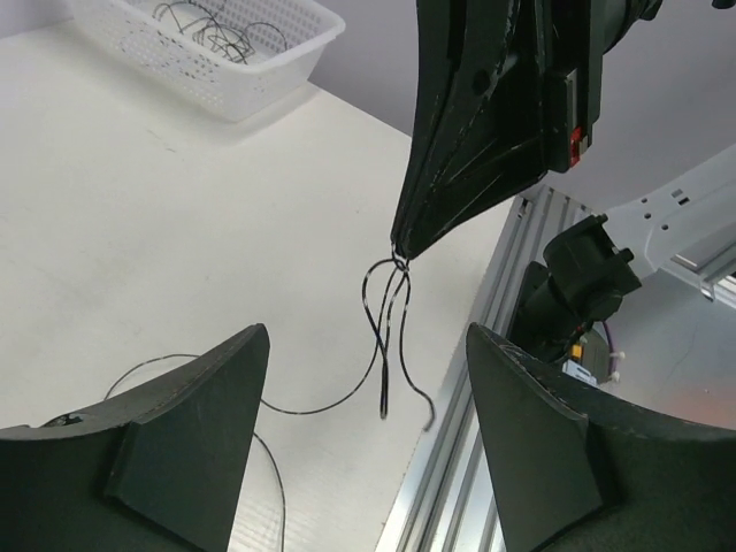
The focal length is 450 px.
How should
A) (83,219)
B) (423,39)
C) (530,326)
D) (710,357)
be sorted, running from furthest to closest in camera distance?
(710,357)
(530,326)
(83,219)
(423,39)

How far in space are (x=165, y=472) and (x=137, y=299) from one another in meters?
0.383

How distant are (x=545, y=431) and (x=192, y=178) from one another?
0.531 m

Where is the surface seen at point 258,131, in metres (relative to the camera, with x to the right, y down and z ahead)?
(-0.155, -0.210, 0.622)

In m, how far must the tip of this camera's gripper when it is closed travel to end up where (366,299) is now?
0.345

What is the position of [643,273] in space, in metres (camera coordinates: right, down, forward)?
(0.256, -0.010, 0.420)

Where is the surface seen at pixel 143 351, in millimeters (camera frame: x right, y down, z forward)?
(-197, 59, 388)

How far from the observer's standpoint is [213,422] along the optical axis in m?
0.101

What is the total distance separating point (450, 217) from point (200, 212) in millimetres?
375

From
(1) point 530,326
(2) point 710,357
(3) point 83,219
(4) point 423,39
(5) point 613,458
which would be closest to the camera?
(5) point 613,458

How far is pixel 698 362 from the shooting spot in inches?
23.43

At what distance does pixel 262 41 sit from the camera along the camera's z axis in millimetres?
747

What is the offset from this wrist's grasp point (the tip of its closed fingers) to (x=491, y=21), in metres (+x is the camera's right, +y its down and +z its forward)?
(0.047, -0.115, 0.018)

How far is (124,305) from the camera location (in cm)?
40.9

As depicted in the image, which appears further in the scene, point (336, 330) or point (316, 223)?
point (316, 223)

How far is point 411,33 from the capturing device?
69.8 cm

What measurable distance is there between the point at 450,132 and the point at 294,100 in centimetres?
57.0

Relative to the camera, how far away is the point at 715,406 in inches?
21.83

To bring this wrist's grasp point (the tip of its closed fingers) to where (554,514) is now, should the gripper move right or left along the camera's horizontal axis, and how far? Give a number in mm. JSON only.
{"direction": "right", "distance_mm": 35}

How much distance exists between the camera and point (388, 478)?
1.257ft

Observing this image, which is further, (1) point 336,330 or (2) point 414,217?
(1) point 336,330

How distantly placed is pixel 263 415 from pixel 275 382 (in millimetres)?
32

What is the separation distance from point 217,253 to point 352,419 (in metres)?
0.222

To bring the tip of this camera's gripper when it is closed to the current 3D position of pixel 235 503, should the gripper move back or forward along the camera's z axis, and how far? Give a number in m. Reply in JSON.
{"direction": "back", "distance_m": 0.032}

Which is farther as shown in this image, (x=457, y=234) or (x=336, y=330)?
(x=457, y=234)

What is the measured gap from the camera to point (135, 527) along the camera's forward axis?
0.233 feet

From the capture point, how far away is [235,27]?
756 mm
